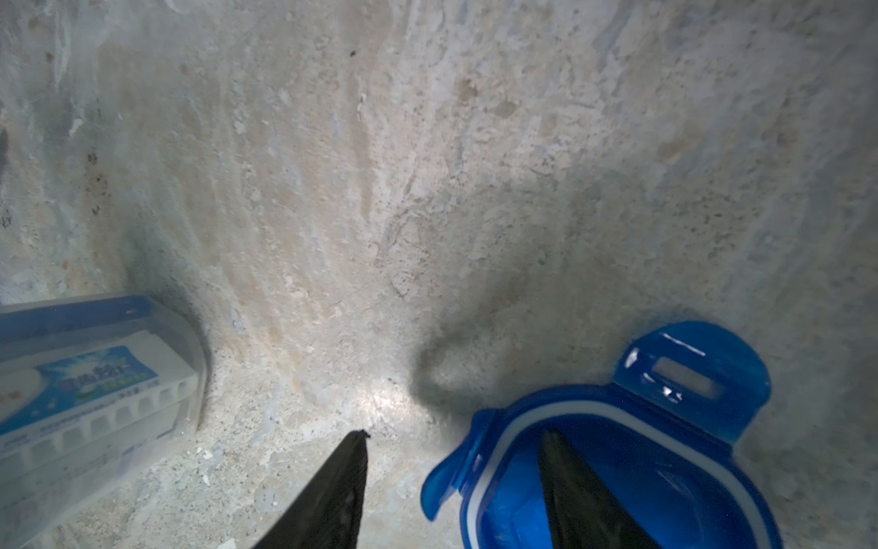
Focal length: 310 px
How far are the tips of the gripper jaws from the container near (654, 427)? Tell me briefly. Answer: My estimate: 5.9 cm.
